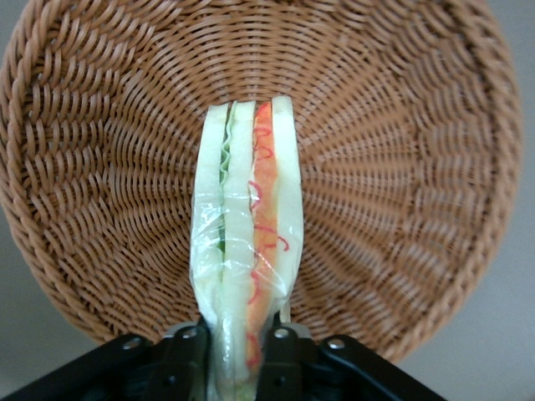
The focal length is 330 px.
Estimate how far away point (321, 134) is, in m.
0.216
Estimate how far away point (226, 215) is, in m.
0.149
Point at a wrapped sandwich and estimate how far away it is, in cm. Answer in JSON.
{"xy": [244, 250], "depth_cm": 14.2}
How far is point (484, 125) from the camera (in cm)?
18.0
